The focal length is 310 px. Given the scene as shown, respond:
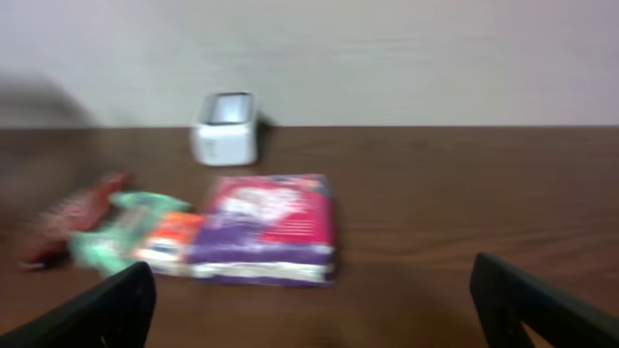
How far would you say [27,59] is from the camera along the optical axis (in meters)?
0.626

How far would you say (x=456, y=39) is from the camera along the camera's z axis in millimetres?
498

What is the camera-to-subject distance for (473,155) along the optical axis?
48.0cm

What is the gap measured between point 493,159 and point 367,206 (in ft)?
0.737

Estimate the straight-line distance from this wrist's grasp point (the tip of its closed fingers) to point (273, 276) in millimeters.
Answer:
202

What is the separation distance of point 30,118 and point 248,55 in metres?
0.545

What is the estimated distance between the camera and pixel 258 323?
0.266 meters

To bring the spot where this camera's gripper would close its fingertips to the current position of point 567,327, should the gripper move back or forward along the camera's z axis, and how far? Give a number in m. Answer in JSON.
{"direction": "back", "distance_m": 0.035}

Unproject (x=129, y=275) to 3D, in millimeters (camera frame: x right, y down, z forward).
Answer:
(-47, 28, 83)

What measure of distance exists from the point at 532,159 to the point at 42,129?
3.204 feet

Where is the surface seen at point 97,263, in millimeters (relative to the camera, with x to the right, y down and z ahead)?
(-206, 90, 306)

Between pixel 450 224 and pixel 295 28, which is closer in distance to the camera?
pixel 450 224

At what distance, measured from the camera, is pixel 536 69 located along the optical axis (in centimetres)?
50.3

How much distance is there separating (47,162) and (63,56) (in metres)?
0.217

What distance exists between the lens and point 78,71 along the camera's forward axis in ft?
2.041

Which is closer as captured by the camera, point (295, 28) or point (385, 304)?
point (385, 304)

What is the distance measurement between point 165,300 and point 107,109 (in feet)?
1.741

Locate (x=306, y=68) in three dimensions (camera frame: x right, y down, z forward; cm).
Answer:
(-0.1, -18.5, 55.6)

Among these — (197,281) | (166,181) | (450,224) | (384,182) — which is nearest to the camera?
(197,281)

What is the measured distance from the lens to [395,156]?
0.494 m

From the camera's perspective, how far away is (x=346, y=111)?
58.7cm

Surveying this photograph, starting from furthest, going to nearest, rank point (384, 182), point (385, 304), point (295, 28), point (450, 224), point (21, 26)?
point (21, 26) > point (295, 28) > point (384, 182) > point (450, 224) > point (385, 304)

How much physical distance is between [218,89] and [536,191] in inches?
21.11

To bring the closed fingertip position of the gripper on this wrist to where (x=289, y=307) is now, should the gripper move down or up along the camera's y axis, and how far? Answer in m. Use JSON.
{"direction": "down", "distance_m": 0.085}

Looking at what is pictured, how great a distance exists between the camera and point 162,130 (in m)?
0.652

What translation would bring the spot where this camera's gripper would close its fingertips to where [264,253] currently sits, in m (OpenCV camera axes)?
(-0.036, 0.035, 0.176)

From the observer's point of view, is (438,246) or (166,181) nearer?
(438,246)
